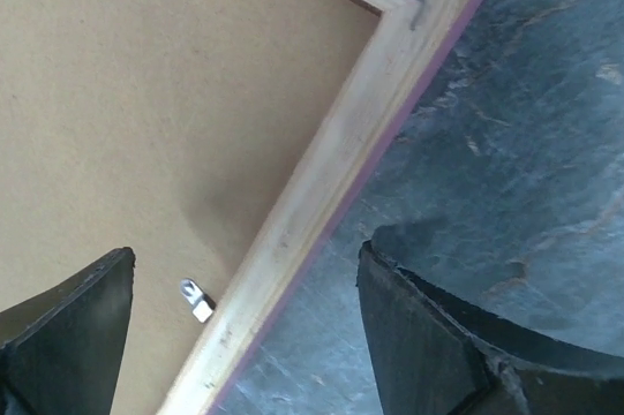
Where's the board at (x=72, y=85) relative to the claw, left or right?
Answer: left
Does the TCP fall short of the board at (x=72, y=85) after 41 mm along its heading? Reply YES or NO.
Answer: YES.
